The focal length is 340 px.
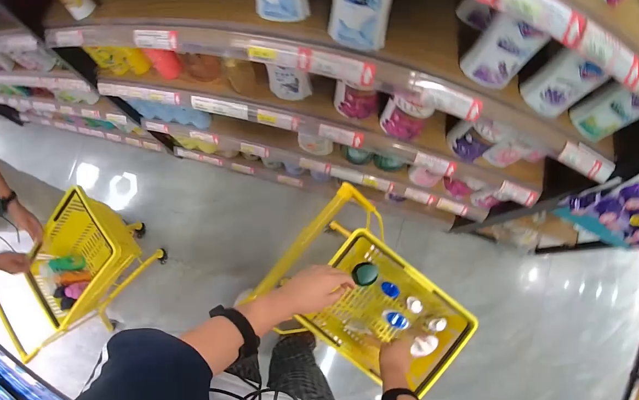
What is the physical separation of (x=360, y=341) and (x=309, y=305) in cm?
56.5

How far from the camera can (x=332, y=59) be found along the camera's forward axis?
45.1 cm

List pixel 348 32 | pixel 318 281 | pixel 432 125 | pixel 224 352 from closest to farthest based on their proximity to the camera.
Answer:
pixel 224 352 < pixel 348 32 < pixel 318 281 < pixel 432 125

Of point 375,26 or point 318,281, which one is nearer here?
point 375,26

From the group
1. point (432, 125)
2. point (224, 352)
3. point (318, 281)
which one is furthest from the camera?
point (432, 125)

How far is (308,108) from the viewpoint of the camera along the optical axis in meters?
0.691

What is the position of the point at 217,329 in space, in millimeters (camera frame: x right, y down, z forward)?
(-125, 159, 380)

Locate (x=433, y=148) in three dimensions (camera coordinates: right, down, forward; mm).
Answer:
(256, -116, 722)

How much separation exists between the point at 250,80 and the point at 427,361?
33.69 inches

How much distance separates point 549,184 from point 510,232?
1.792 ft

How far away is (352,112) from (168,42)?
1.252ft

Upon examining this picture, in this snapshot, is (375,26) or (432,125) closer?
(375,26)

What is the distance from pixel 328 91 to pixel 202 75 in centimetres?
27.6

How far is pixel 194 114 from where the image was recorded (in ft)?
2.934

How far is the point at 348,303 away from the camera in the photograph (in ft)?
3.378

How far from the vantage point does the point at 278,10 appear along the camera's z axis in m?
0.428

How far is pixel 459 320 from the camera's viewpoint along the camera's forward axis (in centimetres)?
85.5

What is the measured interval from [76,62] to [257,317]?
755 millimetres

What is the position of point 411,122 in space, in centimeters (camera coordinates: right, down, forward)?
(17.3, -14.7, 60.8)

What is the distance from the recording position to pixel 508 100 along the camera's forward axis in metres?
0.457

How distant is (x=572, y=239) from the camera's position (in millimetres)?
955

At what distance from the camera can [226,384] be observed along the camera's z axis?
49.4 cm
